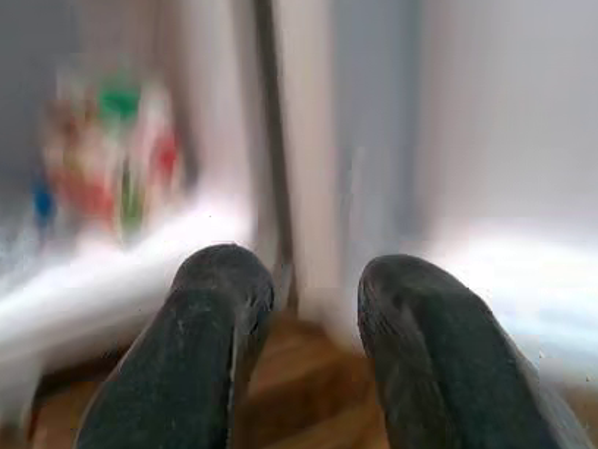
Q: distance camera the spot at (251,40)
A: 34.1 centimetres
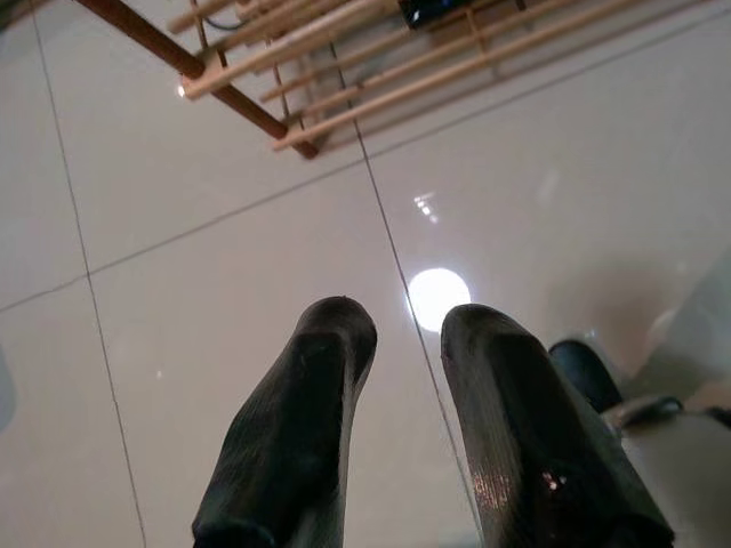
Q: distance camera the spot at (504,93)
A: 65.0 centimetres
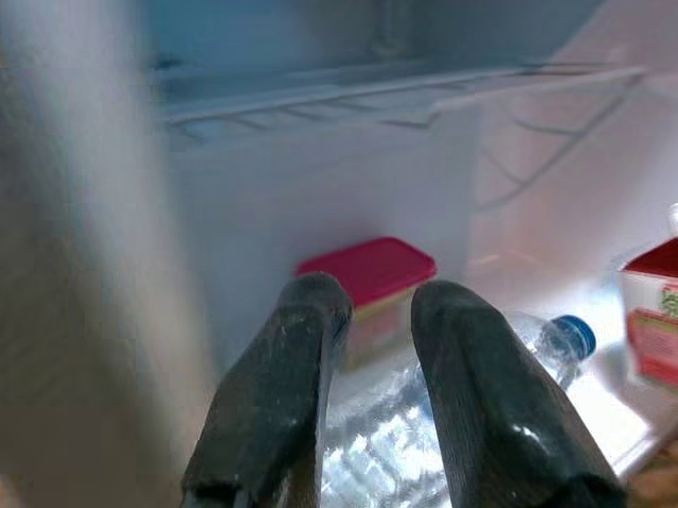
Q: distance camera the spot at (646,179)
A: 32.8 centimetres
